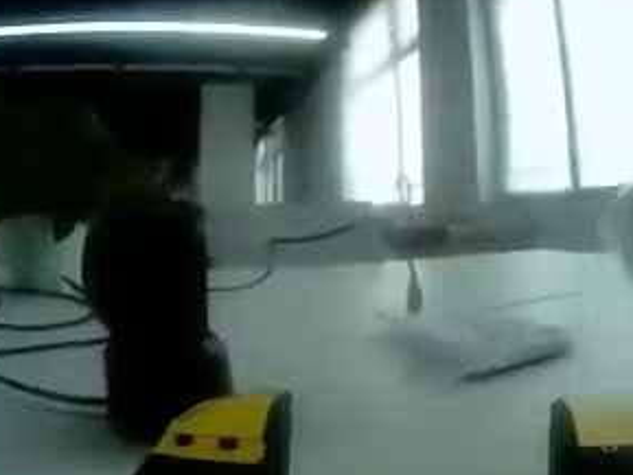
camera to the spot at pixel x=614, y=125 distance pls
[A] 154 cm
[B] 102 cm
A
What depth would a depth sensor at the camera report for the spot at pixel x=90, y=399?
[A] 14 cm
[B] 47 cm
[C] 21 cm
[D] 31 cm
D
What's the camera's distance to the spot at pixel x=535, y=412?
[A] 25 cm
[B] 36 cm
A
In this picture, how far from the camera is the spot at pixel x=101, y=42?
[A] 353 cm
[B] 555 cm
A
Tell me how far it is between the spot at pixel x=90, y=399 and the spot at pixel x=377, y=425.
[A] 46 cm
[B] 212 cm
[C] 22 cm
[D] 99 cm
C
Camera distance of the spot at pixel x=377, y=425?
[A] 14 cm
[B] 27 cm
B
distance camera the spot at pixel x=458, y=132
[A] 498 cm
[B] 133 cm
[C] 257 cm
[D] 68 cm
C
